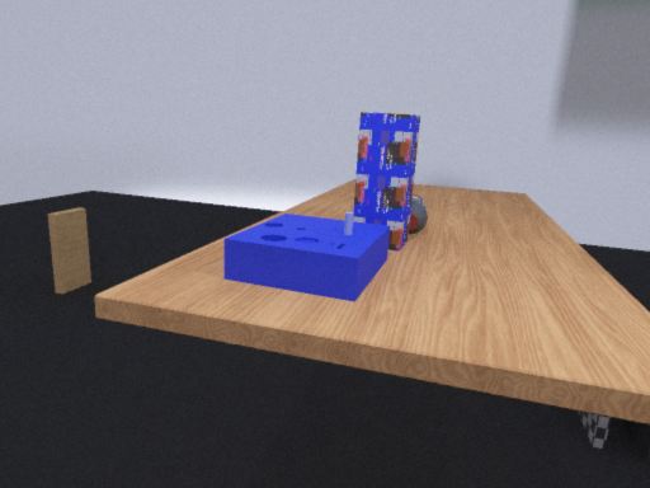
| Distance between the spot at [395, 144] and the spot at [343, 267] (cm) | 29.2cm |
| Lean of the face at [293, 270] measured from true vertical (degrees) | 0° |
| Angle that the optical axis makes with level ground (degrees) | 15° |
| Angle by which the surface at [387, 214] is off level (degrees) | 90° |
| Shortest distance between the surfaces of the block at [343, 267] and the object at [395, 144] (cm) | 6.0cm |
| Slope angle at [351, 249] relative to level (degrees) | 1° |
